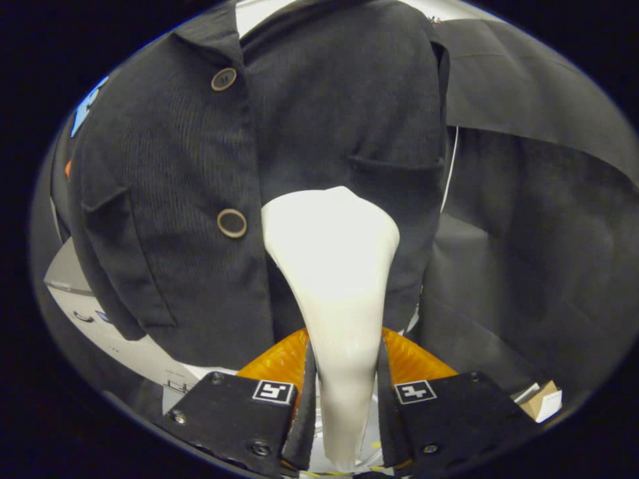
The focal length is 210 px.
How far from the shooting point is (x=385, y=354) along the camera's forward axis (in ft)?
0.307

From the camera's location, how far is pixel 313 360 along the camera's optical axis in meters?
0.095

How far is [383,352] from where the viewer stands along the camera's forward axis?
0.096 meters

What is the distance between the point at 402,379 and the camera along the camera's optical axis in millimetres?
71

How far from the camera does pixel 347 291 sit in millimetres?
110

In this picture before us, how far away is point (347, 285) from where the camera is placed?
11.1cm

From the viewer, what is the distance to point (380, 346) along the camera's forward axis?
0.103 metres

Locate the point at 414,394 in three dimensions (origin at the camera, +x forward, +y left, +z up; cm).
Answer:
(5.4, -3.3, -6.8)

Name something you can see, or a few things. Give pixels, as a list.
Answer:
- white garment steamer (334, 266)
- dark ribbed jacket (184, 199)
- small cardboard box (544, 400)

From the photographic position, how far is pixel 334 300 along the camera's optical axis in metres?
0.109
